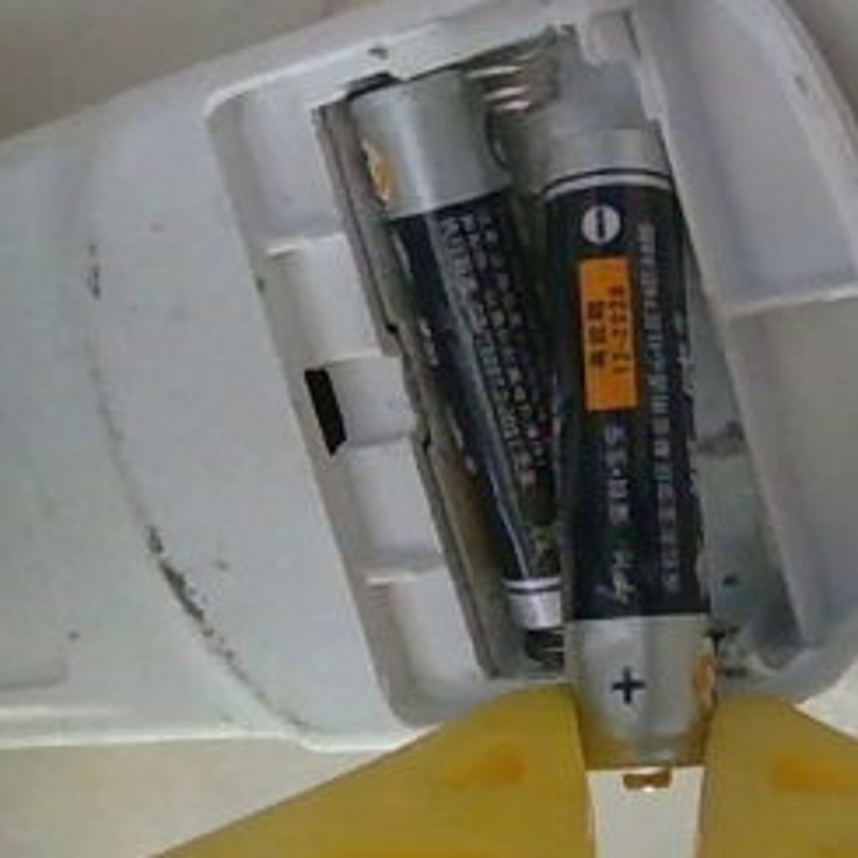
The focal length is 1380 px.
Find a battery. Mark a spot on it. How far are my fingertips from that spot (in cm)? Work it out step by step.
Where the fingertips would meet: pixel (653, 765), depth ≈ 9.4 cm
Battery: pixel (635, 639), depth ≈ 8.9 cm
Ahead = object depth − fingertip depth = 8.9 − 9.4 = -0.5 cm
Right of the fingertips ≈ -0.1 cm
Down from the fingertips ≈ -1.0 cm
Straight-line distance = √(ahead² + right² + down²) = √((-0.5)² + (-0.1)² + (-1.0)²) = 1.1 cm
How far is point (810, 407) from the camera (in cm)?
10.1
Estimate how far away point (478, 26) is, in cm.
9.5
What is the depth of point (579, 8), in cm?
9.5
